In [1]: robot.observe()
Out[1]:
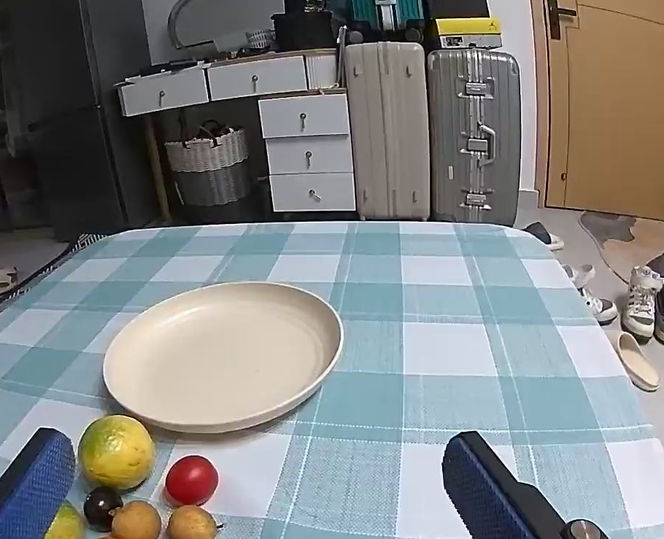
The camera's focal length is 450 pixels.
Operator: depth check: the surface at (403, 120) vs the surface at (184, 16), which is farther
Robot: Probably the surface at (184, 16).
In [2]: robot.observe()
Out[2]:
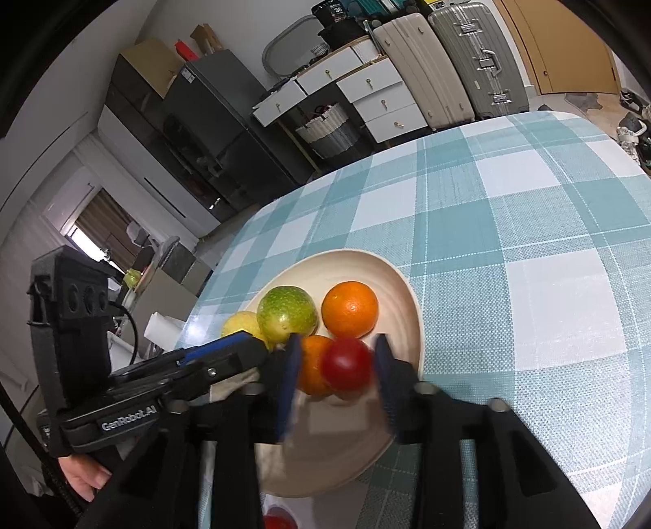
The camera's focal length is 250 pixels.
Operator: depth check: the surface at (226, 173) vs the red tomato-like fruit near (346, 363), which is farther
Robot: It's the surface at (226, 173).
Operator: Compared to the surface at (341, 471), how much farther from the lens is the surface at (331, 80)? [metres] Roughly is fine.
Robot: Around 1.0 meters deeper.
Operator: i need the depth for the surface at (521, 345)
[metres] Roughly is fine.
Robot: It's 0.1 meters away.
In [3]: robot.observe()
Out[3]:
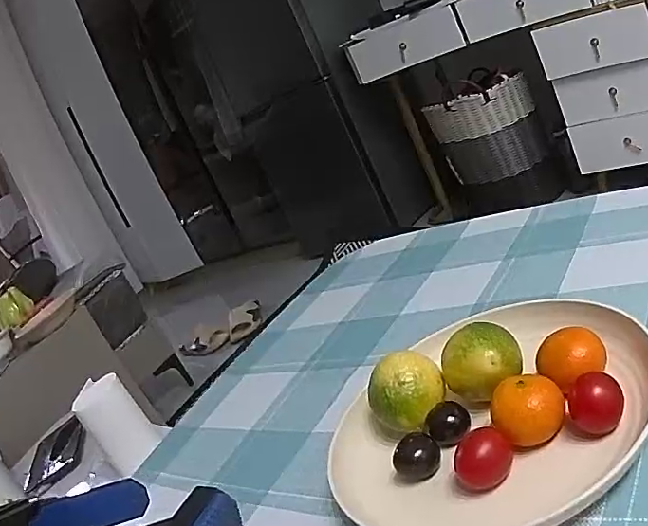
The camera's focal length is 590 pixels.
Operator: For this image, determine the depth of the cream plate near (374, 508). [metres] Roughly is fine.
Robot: It's roughly 0.3 meters from the lens.
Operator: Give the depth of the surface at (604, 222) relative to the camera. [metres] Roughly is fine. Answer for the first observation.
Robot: About 1.9 meters.
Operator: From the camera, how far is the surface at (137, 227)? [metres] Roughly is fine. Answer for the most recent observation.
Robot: I'd estimate 3.2 meters.
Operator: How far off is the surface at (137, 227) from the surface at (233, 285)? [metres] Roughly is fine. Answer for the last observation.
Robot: Just about 0.9 meters.
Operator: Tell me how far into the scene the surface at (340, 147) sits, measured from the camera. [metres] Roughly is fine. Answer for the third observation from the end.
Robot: Maybe 1.7 meters.
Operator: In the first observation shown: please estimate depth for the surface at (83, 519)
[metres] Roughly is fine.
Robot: Maybe 0.2 meters.
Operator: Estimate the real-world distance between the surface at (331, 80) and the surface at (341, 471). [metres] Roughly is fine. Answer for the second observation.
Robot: Somewhere around 1.6 meters.
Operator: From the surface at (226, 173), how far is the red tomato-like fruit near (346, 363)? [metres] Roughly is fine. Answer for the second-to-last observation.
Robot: Looks like 2.3 meters.
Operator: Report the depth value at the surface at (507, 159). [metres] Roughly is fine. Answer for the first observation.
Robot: It's roughly 1.5 meters from the lens.
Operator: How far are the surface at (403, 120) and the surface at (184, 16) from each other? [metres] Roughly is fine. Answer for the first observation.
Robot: About 1.2 meters apart.
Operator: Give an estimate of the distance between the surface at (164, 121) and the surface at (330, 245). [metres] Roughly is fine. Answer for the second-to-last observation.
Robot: Around 2.4 meters, point to point.
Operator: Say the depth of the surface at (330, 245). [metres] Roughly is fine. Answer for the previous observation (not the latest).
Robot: Close to 0.3 meters.
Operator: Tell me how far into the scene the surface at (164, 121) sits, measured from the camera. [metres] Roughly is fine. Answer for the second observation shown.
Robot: About 1.5 meters from the camera.
